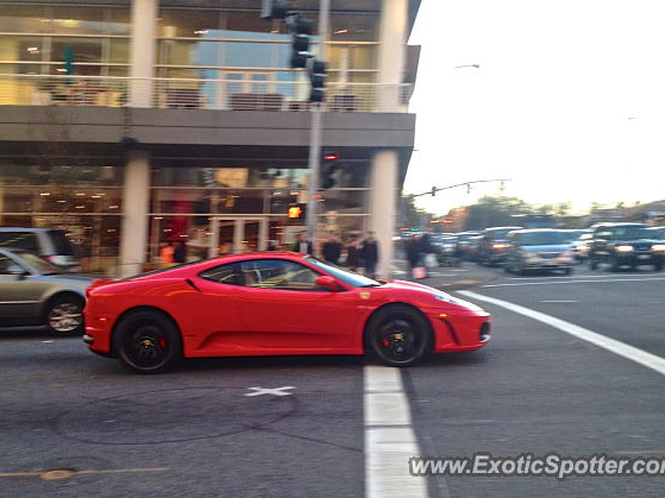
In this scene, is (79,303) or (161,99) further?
(161,99)

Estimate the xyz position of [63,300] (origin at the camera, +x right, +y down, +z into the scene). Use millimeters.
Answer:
(-4349, 828, 9803)

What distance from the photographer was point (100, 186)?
2163 cm

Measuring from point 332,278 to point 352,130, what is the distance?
530 inches

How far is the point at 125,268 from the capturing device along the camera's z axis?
20.8 metres

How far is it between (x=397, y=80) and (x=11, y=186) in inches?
558

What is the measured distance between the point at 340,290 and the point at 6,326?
6029mm

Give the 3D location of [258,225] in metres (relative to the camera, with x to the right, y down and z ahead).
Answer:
(-2.65, -0.85, 21.94)

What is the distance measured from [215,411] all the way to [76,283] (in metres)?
5.51

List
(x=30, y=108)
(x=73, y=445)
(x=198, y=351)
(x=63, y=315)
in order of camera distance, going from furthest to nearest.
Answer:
(x=30, y=108) > (x=63, y=315) > (x=198, y=351) > (x=73, y=445)

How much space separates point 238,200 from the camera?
21856 mm

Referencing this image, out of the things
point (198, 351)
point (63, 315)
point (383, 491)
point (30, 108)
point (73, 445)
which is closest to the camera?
point (383, 491)

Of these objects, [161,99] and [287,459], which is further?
[161,99]

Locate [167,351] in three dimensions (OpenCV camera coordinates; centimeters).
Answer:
(-189, 117, 694)

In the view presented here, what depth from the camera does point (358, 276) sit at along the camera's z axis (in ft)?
24.7

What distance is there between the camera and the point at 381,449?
4413 mm

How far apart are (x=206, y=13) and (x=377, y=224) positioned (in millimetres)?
9515

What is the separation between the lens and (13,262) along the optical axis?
9913 mm

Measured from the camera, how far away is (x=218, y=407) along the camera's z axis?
220 inches

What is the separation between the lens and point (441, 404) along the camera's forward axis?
551 centimetres

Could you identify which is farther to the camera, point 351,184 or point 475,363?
point 351,184

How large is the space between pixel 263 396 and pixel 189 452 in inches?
59.6

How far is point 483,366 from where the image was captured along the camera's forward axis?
700 centimetres
